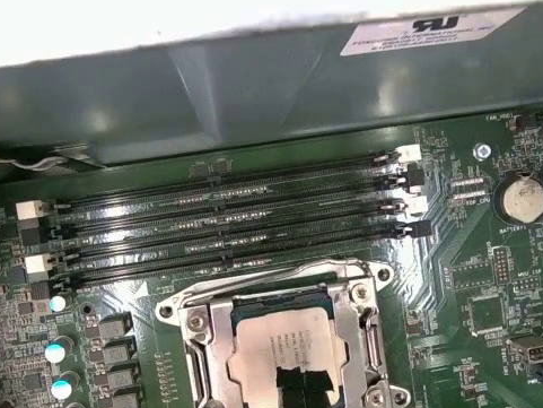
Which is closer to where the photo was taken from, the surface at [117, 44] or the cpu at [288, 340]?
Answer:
The surface at [117, 44]
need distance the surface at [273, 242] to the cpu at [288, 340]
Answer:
0.04 m
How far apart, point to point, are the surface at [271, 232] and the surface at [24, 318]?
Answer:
0.11 m
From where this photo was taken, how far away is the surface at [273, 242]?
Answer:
0.19 m
